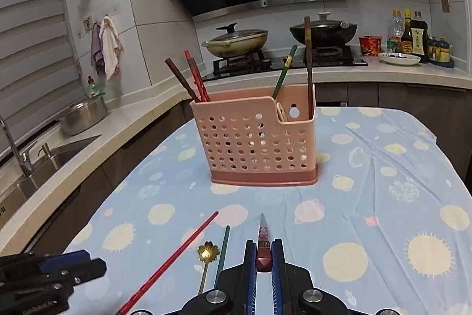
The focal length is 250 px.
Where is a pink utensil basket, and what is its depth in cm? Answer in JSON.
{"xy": [249, 145], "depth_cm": 36.6}
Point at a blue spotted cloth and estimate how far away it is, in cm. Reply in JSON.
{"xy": [390, 230], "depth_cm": 28.2}
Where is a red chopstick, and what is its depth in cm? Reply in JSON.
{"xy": [172, 258], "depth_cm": 29.9}
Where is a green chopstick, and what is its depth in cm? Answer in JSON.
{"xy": [288, 61], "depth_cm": 33.6}
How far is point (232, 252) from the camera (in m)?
0.296
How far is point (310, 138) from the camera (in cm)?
34.5
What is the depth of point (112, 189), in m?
0.628
